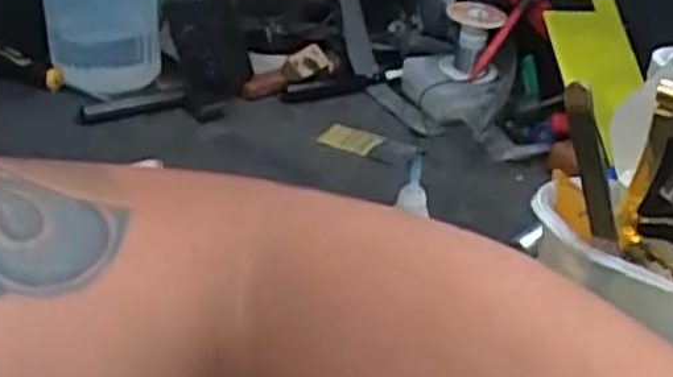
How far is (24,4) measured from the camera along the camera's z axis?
0.80 meters

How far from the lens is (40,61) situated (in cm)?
79.8

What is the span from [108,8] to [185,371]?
1.880ft

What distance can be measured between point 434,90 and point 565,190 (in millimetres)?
291

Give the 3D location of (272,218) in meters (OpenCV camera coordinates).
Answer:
(-0.021, 0.010, 0.287)

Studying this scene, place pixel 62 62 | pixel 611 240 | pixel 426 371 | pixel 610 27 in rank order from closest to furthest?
pixel 426 371
pixel 611 240
pixel 610 27
pixel 62 62

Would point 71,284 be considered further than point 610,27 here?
No

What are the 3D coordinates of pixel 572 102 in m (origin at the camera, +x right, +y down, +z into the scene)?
(0.109, -0.040, 0.391)

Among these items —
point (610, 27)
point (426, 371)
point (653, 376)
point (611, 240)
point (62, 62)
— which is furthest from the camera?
point (62, 62)

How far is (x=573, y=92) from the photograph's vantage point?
38.6 cm

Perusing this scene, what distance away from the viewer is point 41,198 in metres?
0.26

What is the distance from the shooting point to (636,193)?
1.478ft

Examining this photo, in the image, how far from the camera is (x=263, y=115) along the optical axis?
2.600ft

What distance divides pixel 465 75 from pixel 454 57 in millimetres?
35

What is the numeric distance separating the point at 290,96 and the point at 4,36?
0.25 meters

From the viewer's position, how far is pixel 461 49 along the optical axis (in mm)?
772

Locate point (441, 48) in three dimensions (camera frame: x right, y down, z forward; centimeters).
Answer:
(10.1, -13.4, 82.2)

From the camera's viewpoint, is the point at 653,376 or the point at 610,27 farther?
the point at 610,27

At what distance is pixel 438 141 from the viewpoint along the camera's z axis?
0.74 metres

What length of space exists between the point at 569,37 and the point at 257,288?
1.674 ft

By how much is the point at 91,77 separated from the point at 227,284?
1.932 feet

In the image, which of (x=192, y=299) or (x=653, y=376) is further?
(x=192, y=299)

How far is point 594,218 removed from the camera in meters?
0.43
